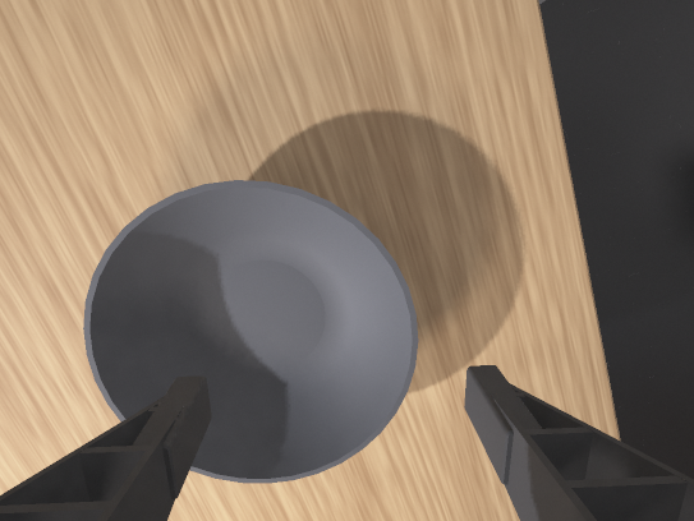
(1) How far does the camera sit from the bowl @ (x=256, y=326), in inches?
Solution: 9.5 in.
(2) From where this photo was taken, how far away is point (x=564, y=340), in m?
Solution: 0.254 m.
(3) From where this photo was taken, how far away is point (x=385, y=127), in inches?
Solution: 8.6 in.
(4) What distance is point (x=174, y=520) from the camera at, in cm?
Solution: 28.0 cm.
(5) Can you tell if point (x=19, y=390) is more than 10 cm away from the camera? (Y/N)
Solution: Y.
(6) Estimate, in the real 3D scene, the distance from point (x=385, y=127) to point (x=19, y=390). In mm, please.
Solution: 266 mm.
